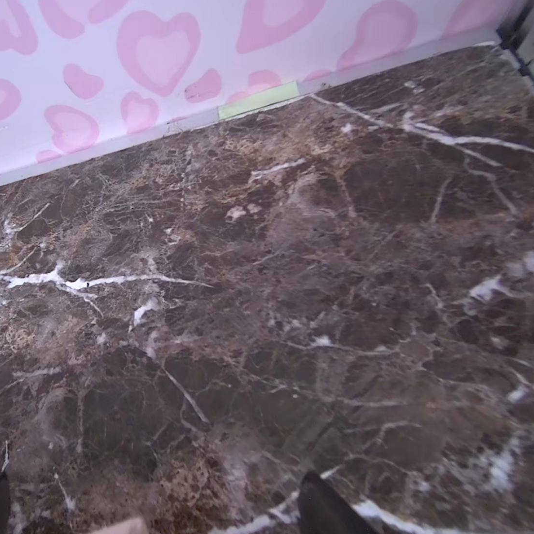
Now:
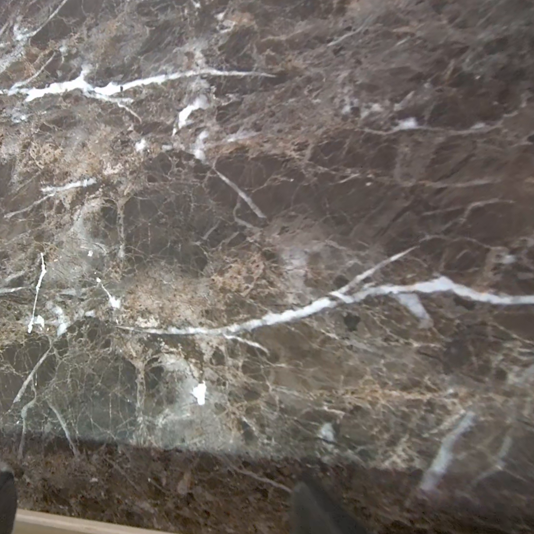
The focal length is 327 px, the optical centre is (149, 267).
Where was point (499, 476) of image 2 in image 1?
out of view
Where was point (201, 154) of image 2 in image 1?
[152, 352]
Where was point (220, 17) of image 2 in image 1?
[168, 231]
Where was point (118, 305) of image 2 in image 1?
[73, 506]
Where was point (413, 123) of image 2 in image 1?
[327, 341]
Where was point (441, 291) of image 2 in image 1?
[369, 517]
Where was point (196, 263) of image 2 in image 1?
[147, 465]
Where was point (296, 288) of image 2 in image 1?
[238, 501]
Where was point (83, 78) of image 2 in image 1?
[57, 272]
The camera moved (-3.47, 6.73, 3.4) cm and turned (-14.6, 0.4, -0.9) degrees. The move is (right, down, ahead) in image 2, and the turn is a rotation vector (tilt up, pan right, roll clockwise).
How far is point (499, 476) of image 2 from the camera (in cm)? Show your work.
In image 1: out of view, so can't triangulate
Estimated depth ≈ 15.0 cm
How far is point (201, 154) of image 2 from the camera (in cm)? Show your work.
In image 1: (152, 352)
Lens distortion: small, but non-square pixels can throw off triangulation
Estimated depth ≈ 22.0 cm
